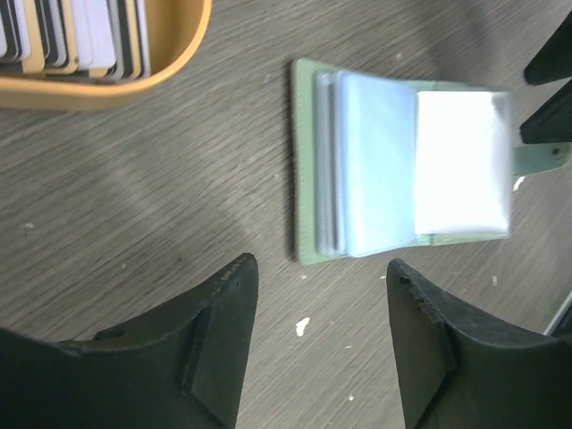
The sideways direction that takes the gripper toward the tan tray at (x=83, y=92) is left.
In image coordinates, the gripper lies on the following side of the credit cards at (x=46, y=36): right.
